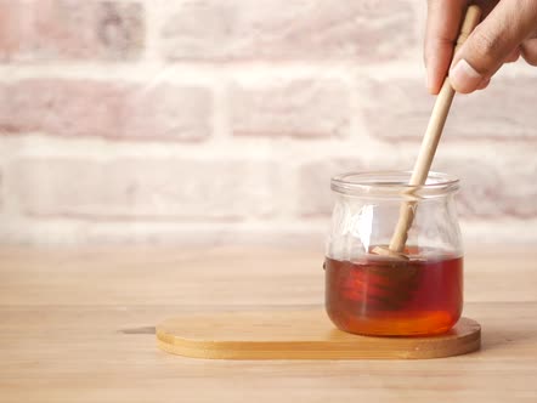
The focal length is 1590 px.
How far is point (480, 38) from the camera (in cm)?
82.1
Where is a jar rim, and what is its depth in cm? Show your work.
Pixel: (394, 183)
Edges: (331, 182), (458, 185)
Apparent span = sqrt((458 - 331)^2 + (185 - 182)^2) = 127 px
Physical span ≈ 6.7 cm
Depth = focal length * physical span / apparent span = 1590 * 6.7 / 127 = 83.9 cm
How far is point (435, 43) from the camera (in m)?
0.880
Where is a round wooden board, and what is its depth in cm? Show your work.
Pixel: (300, 338)
Edges: (157, 333), (478, 345)
Apparent span = sqrt((478 - 157)^2 + (345 - 333)^2) = 321 px
Physical span ≈ 16.4 cm
Depth = focal length * physical span / apparent span = 1590 * 16.4 / 321 = 81.2 cm
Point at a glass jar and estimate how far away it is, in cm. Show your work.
Pixel: (399, 273)
Edges: (390, 171), (396, 335)
Apparent span = sqrt((396 - 390)^2 + (335 - 171)^2) = 164 px
Physical span ≈ 8.4 cm
Depth = focal length * physical span / apparent span = 1590 * 8.4 / 164 = 81.4 cm
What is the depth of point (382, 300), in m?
0.801
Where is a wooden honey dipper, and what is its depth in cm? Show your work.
Pixel: (428, 146)
Edges: (391, 255), (474, 5)
Apparent span = sqrt((474 - 391)^2 + (255 - 5)^2) = 263 px
Physical span ≈ 13.5 cm
Depth = focal length * physical span / apparent span = 1590 * 13.5 / 263 = 81.6 cm
